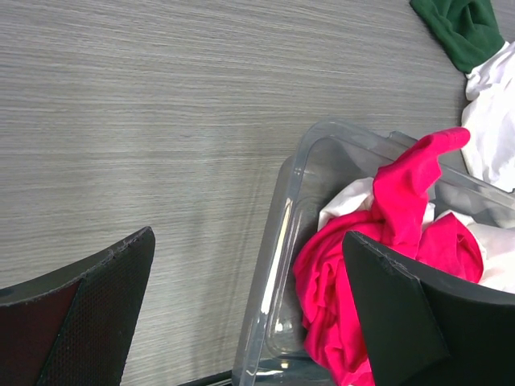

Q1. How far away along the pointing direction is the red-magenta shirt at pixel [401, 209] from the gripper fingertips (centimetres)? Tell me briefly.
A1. About 11.3cm.

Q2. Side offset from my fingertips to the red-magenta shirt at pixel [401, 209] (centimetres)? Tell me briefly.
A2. Roughly 15.2cm right for the red-magenta shirt at pixel [401, 209].

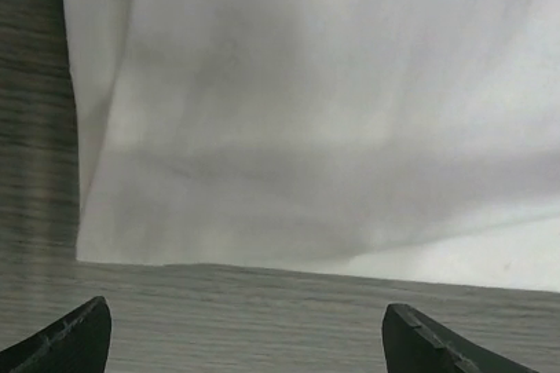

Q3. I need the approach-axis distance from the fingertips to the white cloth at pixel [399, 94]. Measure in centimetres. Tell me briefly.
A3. Something like 5.3cm.

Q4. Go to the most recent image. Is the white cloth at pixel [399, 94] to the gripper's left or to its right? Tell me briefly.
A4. Right for the white cloth at pixel [399, 94].

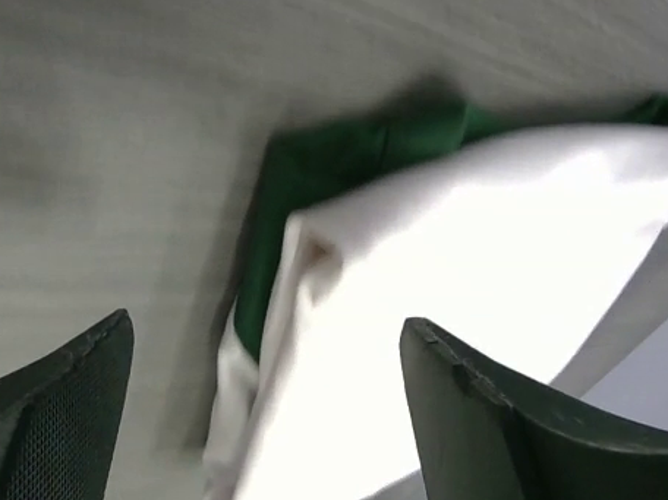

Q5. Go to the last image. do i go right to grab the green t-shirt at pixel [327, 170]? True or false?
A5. true

